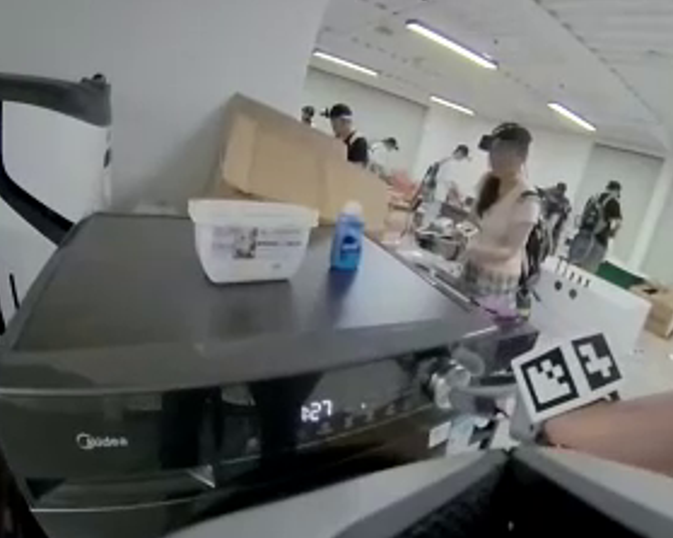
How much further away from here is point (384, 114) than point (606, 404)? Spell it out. five hundred thirteen centimetres
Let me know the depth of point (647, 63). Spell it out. two hundred twenty-three centimetres
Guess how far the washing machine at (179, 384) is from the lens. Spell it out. thirty-two centimetres
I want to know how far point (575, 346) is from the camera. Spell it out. twenty-seven centimetres
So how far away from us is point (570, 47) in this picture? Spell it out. two hundred seventy-two centimetres
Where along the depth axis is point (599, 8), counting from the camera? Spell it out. one hundred ninety-two centimetres
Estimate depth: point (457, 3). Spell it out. two hundred ninety-six centimetres
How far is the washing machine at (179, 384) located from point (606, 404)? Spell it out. thirty-eight centimetres
